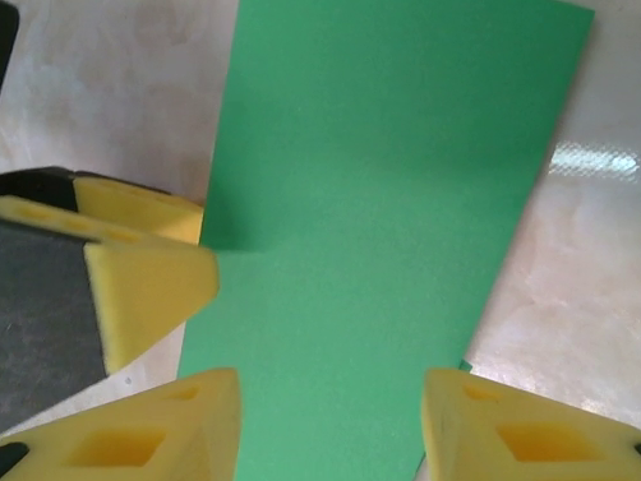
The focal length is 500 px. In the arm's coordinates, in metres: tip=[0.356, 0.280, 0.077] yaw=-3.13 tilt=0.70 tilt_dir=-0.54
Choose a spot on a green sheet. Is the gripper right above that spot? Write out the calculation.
Green sheet: at (396, 91)
Spot straight below the gripper: (455, 307)
Offset right in the picture: about -0.012 m
Offset up in the picture: about 0.060 m
Picture right, in the arm's axes = (cos(yaw), sin(yaw)) = (cos(-3.13), sin(-3.13)) = (-1.000, -0.012)
Picture up, in the arm's axes = (-sin(yaw), cos(yaw)) = (0.012, -1.000)
Move = offset right * picture right + offset up * picture up = -0.012 * (-1.000, -0.012) + 0.060 * (0.012, -1.000) = (0.013, -0.060) m
New position = tip + move = (0.356, 0.280) + (0.013, -0.060) = (0.369, 0.220) m
Length of the move = sqrt(0.013^2 + (-0.060)^2) = 0.061 m
Lined up (within 0.02 m)? 0.061 >= 0.02, so no
